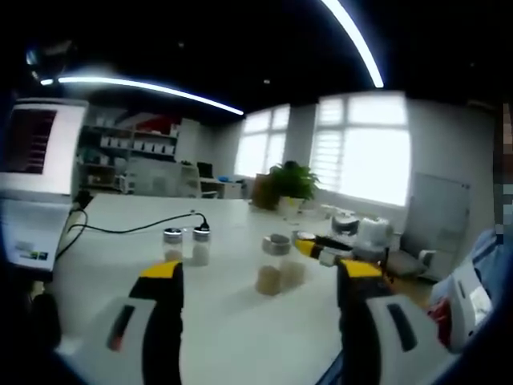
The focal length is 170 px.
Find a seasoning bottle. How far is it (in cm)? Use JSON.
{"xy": [173, 242], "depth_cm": 31.3}
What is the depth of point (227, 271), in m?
0.367
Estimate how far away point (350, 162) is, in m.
2.313
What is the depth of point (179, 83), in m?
2.883
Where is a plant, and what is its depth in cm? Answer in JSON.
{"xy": [291, 180], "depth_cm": 108.4}
